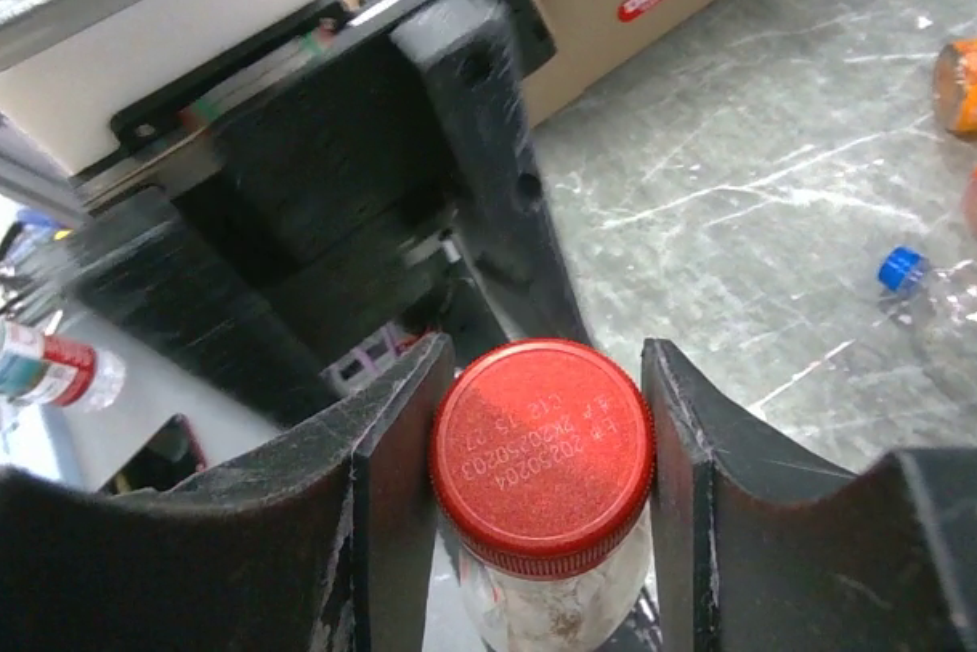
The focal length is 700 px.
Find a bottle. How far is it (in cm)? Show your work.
Position in the image: (541, 436)
Endpoints: (437, 495), (647, 495)
Apparent span = 647 − 437 = 210 px
True span ≈ 3.4 cm
Distance = focal length × true span ÷ apparent span = 700 × 3.4 ÷ 210 = 11.3 cm
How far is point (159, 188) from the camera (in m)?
0.124
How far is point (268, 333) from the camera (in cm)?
13.8
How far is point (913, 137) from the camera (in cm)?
53.5
